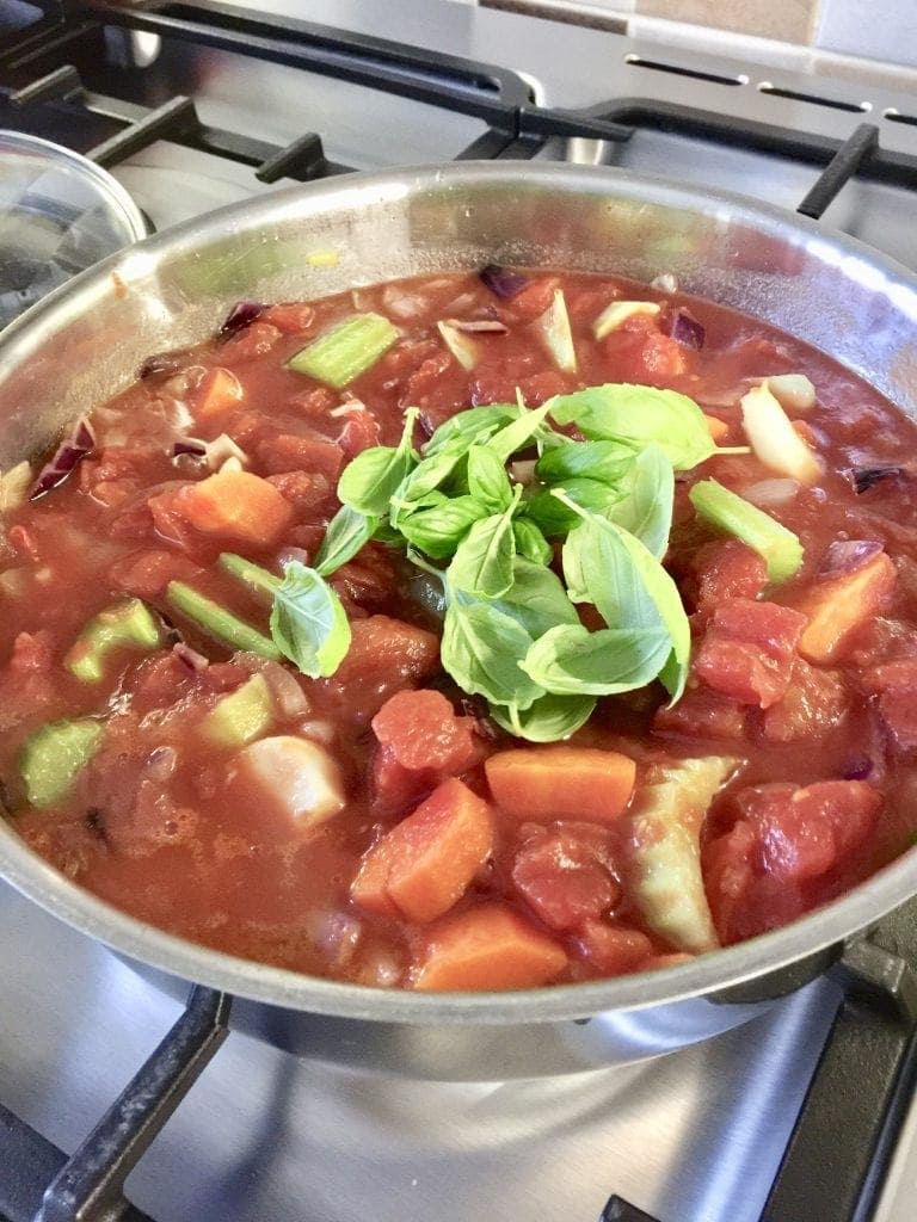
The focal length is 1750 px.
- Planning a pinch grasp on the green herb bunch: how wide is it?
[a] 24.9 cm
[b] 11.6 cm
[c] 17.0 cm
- [b] 11.6 cm
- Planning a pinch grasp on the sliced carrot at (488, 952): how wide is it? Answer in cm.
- 1.9 cm.
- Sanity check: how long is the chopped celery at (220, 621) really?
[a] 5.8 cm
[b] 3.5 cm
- [b] 3.5 cm
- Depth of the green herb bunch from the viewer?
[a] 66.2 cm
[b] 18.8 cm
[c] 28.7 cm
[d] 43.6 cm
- [d] 43.6 cm
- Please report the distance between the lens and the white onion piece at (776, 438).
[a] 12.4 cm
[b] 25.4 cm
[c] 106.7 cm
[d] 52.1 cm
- [d] 52.1 cm
